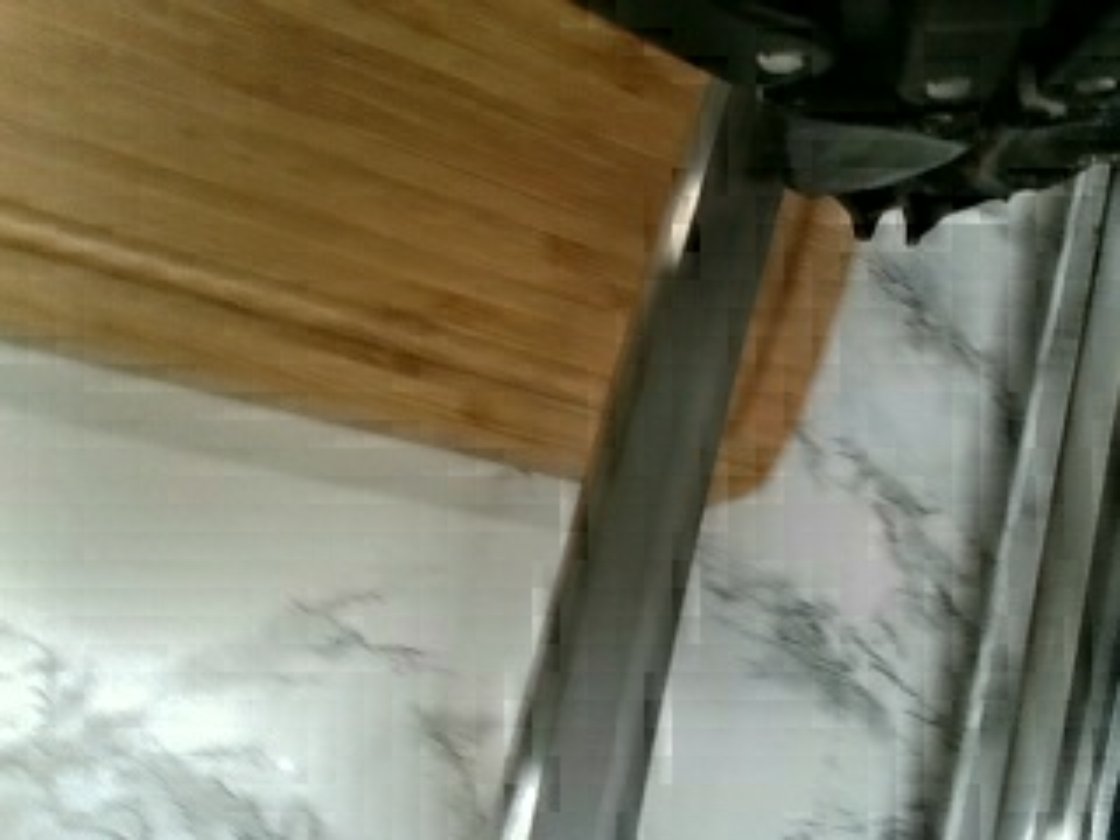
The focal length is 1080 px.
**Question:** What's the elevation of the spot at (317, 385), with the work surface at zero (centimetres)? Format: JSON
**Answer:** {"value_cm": 2.0}

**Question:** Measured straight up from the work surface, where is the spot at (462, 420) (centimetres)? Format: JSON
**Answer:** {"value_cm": 2.0}

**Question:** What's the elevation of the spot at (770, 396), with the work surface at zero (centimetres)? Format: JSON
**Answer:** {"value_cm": 1.9}

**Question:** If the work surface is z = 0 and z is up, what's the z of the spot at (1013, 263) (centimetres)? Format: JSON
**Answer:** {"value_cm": 0.0}

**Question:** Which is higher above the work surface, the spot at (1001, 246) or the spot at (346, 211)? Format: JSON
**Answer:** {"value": "spot at (346, 211)"}

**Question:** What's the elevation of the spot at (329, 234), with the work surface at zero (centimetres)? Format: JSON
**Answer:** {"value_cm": 2.1}

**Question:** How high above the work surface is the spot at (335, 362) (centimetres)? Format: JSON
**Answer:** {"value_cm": 2.0}

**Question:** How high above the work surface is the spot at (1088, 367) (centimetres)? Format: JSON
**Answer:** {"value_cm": 3.5}

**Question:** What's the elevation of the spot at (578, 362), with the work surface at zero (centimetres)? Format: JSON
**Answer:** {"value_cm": 1.9}

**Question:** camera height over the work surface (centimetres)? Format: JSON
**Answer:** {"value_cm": 26.3}

